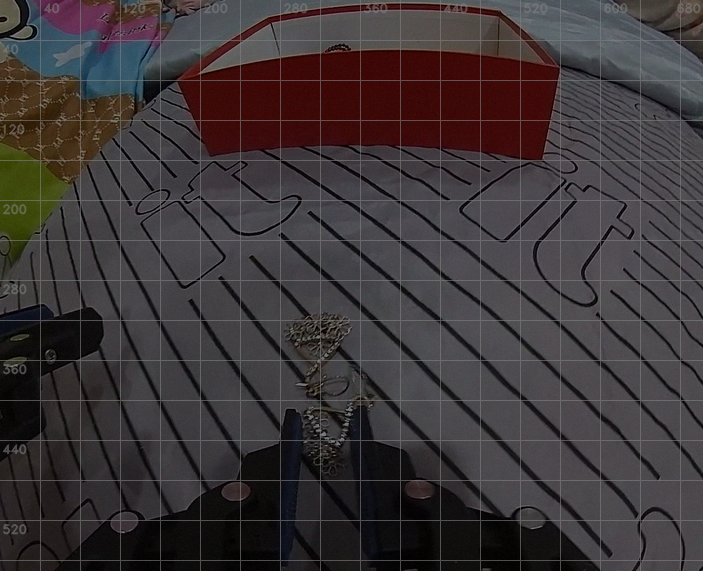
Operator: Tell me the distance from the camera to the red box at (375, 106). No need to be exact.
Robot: 19 centimeters
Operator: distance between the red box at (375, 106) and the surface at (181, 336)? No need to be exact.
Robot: 16 centimeters
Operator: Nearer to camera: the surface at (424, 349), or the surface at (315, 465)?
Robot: The surface at (315, 465)
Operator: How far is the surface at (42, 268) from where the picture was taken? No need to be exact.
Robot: 20 centimeters
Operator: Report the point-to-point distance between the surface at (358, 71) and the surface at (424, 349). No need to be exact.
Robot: 15 centimeters
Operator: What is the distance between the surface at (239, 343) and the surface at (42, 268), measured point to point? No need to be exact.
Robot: 19 centimeters
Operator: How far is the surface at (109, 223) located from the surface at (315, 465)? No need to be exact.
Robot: 21 centimeters
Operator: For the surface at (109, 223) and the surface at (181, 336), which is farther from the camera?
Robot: The surface at (109, 223)
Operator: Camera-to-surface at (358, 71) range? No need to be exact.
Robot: 18 centimeters
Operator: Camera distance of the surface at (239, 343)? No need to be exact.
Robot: 15 centimeters
